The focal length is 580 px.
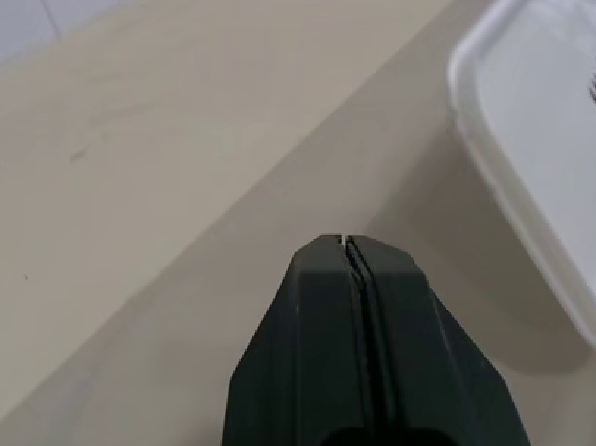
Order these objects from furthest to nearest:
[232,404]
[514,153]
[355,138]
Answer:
1. [355,138]
2. [514,153]
3. [232,404]

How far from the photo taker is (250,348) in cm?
7.0

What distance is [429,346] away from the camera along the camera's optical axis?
0.216 ft

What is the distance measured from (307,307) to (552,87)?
11.4 centimetres

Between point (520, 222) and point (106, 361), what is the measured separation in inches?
6.11

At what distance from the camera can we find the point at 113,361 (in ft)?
0.70

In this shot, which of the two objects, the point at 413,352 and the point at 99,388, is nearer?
the point at 413,352

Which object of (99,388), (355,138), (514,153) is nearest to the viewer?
(514,153)

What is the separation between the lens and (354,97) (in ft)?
1.09

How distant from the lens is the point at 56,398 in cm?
20.6

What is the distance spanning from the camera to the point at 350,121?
1.022ft

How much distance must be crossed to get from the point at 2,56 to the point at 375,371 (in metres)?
0.60

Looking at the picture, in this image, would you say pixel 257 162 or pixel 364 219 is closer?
pixel 364 219

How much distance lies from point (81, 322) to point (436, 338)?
0.20 metres

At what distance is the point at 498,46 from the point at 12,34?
0.55 meters

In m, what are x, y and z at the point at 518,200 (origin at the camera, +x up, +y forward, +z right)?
(0.005, 0.130, 0.050)

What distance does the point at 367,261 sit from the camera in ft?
0.26

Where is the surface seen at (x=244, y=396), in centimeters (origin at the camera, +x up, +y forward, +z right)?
(-1.9, 6.4, -0.6)

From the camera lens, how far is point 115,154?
0.36 metres

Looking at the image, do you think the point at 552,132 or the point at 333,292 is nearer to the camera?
the point at 333,292

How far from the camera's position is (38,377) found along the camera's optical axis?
216mm

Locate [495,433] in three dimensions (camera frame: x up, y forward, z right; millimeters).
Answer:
(-22, 61, 21)

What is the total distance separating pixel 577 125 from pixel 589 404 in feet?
0.24
